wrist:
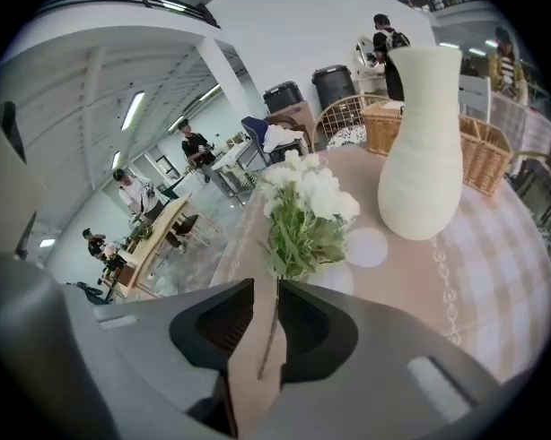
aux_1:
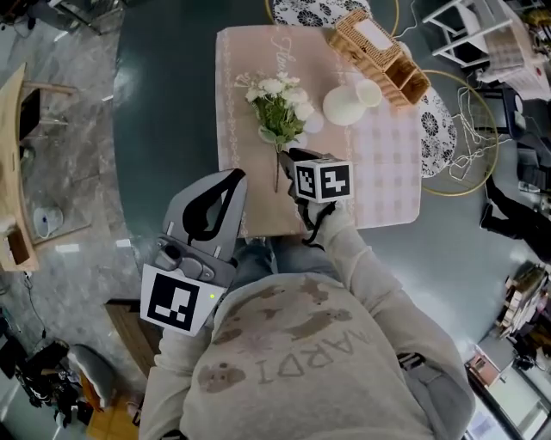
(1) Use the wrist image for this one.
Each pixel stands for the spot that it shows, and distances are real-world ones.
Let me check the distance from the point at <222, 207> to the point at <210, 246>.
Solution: 92 cm or so.
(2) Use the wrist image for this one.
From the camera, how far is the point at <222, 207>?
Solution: 259 cm.
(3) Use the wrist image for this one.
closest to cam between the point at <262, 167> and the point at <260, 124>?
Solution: The closer one is the point at <260, 124>.
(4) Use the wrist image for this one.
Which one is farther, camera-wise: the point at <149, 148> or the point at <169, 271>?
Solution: the point at <149, 148>
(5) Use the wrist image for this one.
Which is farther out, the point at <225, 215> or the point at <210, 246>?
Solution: The point at <225, 215> lies farther out.
